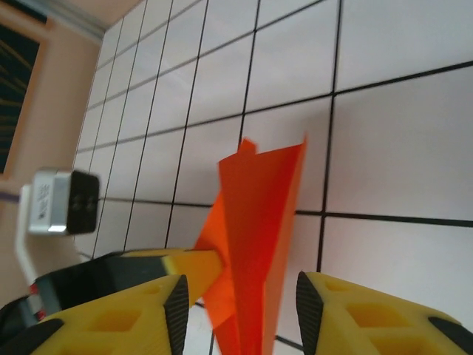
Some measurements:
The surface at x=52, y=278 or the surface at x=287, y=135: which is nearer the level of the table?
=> the surface at x=287, y=135
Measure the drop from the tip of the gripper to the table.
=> 13.6 cm
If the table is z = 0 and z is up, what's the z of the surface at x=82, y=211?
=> 13.8 cm
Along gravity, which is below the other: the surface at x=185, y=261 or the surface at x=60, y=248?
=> the surface at x=185, y=261
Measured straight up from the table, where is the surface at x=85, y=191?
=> 13.7 cm
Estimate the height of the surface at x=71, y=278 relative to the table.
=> 14.6 cm
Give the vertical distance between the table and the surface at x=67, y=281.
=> 14.8 cm
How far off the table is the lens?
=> 21.1 cm
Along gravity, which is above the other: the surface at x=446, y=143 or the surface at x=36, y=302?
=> the surface at x=36, y=302
